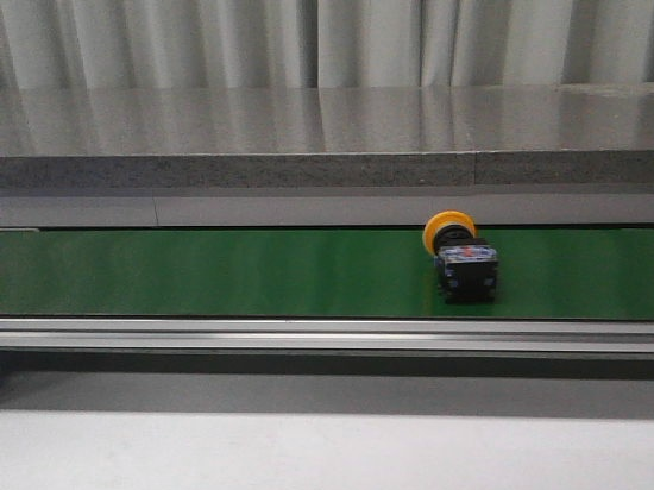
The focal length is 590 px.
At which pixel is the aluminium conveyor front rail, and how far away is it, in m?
(194, 335), 0.369 m
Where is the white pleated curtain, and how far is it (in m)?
(45, 44), 1.250 m
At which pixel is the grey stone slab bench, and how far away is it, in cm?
(54, 138), 129.8 cm
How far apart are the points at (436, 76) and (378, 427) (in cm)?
99.6
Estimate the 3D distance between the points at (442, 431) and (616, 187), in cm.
43.1
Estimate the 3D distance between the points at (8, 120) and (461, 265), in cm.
137.4
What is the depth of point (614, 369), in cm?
41.9
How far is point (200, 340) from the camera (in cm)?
37.1
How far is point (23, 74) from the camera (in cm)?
133.0
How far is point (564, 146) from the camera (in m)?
0.638
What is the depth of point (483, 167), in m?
0.645
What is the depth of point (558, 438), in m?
0.355
